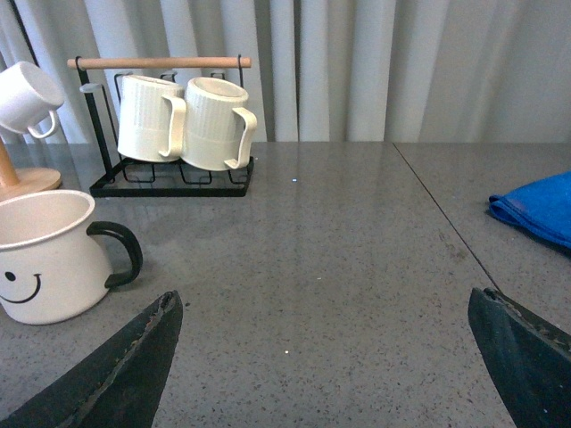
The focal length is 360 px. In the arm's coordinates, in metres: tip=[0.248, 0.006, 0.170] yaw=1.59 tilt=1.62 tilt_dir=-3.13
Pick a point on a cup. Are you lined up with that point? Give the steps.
Cup: pixel (56, 271)
Going straight down, the gripper lands: below the picture
Gap right in the picture: about -0.191 m
Gap up in the picture: about 0.147 m
Picture right, in the arm's axes = (cos(yaw), sin(yaw)) = (cos(1.59), sin(1.59)) = (-0.019, 1.000)
Picture up, in the arm's axes = (-sin(yaw), cos(yaw)) = (-1.000, -0.019)
Move = gap right * picture right + gap up * picture up = -0.191 * (-0.019, 1.000) + 0.147 * (-1.000, -0.019) = (-0.143, -0.194) m
Goal = tip + move = (0.248, 0.006) + (-0.143, -0.194) = (0.105, -0.188) m
Length of the move = sqrt((-0.143)^2 + (-0.194)^2) = 0.241 m
Lined up (within 0.02 m)? 0.241 >= 0.02, so no
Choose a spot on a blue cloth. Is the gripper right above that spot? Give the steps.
Blue cloth: pixel (538, 207)
Going straight down, the gripper lands: below the picture
Gap right in the picture: about 0.291 m
Gap up in the picture: about 0.303 m
Picture right, in the arm's axes = (cos(yaw), sin(yaw)) = (cos(1.59), sin(1.59)) = (-0.019, 1.000)
Picture up, in the arm's axes = (-sin(yaw), cos(yaw)) = (-1.000, -0.019)
Move = gap right * picture right + gap up * picture up = 0.291 * (-0.019, 1.000) + 0.303 * (-1.000, -0.019) = (-0.309, 0.285) m
Goal = tip + move = (0.248, 0.006) + (-0.309, 0.285) = (-0.061, 0.291) m
Length of the move = sqrt((-0.309)^2 + 0.285^2) = 0.420 m
Lined up (within 0.02 m)? 0.420 >= 0.02, so no
